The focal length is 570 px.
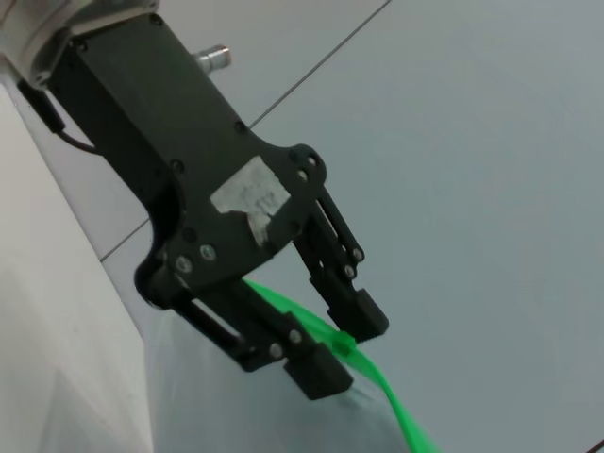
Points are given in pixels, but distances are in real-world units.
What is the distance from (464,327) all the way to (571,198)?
13.7 cm

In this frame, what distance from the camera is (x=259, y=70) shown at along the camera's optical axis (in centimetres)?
61.5

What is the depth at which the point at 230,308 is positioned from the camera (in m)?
0.169

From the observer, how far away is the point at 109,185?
0.641m

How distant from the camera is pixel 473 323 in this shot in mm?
470

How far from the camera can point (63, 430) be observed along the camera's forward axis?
0.372 metres

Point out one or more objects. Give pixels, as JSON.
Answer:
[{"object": "small slider", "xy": [345, 342]}]

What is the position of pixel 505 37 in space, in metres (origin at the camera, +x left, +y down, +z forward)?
(-0.182, -0.176, 0.532)

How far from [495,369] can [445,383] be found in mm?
41

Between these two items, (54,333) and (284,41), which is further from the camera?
(284,41)

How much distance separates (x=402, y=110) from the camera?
21.51 inches

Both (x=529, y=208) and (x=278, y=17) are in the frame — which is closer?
(x=529, y=208)

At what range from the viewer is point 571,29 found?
1.678ft

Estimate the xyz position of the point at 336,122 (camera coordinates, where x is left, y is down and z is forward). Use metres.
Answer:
(-0.028, -0.105, 0.567)

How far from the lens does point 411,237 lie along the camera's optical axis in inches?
20.01

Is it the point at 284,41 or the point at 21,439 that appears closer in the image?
the point at 21,439

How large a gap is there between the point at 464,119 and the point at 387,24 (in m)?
0.136

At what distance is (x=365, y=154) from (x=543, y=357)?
23.5 centimetres
